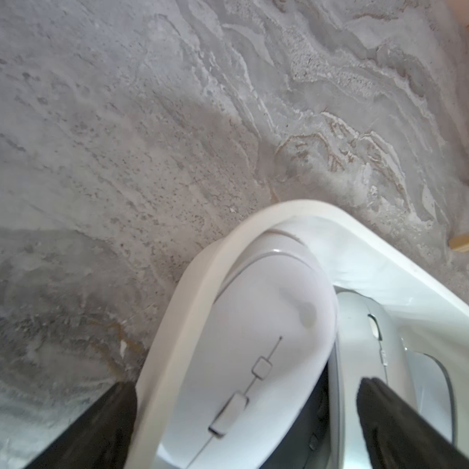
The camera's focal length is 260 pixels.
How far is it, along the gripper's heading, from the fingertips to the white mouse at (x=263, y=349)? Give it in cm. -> Approx. 0.6 cm.
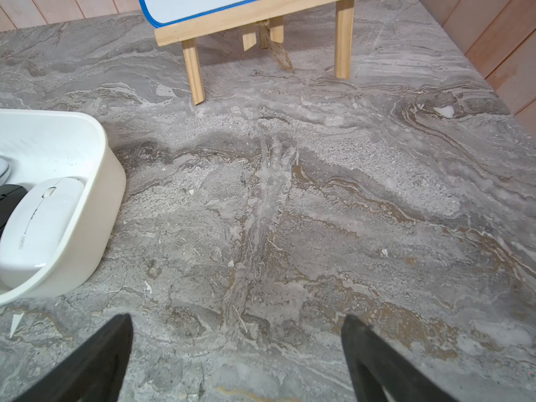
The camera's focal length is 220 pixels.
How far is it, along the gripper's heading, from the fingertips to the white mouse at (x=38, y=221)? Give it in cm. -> Approx. 11.8 cm.
